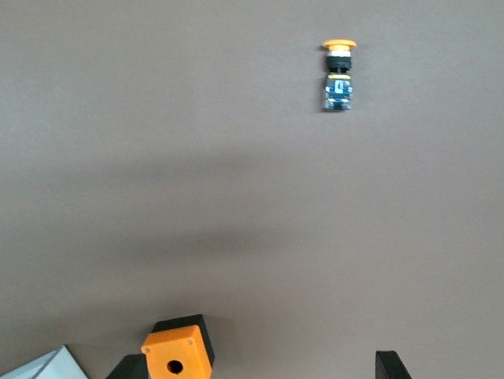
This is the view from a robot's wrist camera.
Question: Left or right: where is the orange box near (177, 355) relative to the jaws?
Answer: left

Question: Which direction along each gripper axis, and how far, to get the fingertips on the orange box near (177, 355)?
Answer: 13.1 centimeters left, 16.1 centimeters down, 33.1 centimeters forward

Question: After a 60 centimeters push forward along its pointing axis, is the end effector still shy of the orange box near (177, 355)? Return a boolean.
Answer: false

